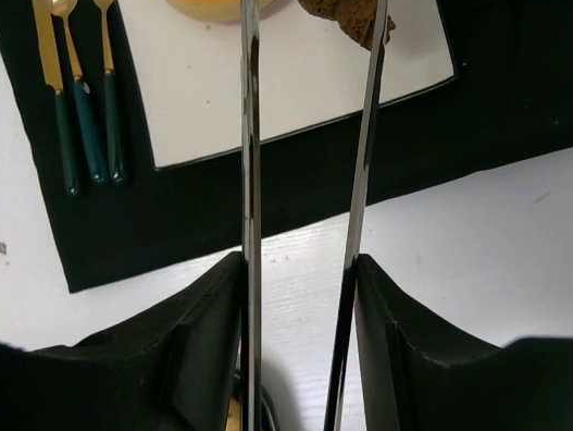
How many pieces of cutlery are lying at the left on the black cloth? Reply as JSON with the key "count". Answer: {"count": 3}
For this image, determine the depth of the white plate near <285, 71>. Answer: about 284 millimetres
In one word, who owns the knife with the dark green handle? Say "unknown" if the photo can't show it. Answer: Unknown
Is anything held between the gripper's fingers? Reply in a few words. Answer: No, nothing is held.
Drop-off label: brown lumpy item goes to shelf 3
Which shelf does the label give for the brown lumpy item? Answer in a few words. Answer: Shelf 3
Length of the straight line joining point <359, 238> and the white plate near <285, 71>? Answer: about 124 millimetres
